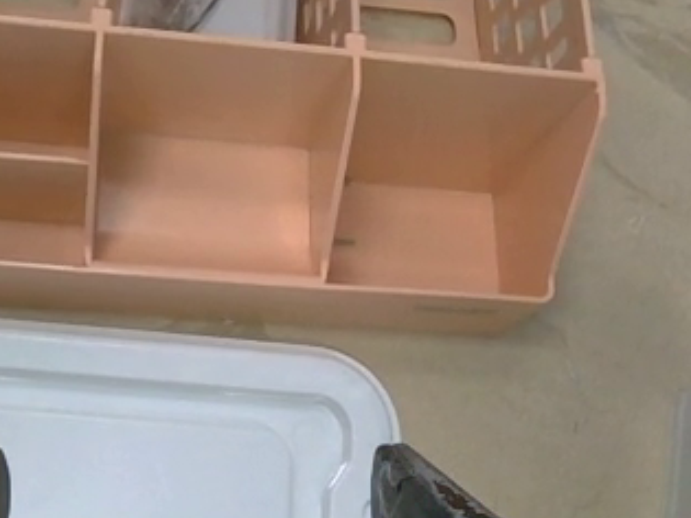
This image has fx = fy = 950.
Question: Which is nearest the camera out of the point at (643, 409) and the point at (264, 466)?
Answer: Looks like the point at (264, 466).

Question: Seen from the camera, which is farther off, the point at (358, 404) or the point at (567, 303)?
Answer: The point at (567, 303).

Question: Could you work out the distance between the point at (264, 466) and the point at (643, 409)?
Answer: I'd say 6.2 in.

Question: From the viewpoint of this shot, is the point at (246, 433) under 21 in away? Answer yes or no.
Answer: Yes

Question: What's the camera depth reading for the point at (290, 358)?
Answer: 13.3 in.

Question: How far is the point at (290, 358) away from the point at (246, 433)?
Answer: They're about 1.2 in apart.

Question: Distance between the point at (567, 303) and the point at (472, 288) please
Answer: approx 1.6 in

Question: How far from the camera would you say the point at (472, 288) is?
Answer: Its depth is about 14.9 in.

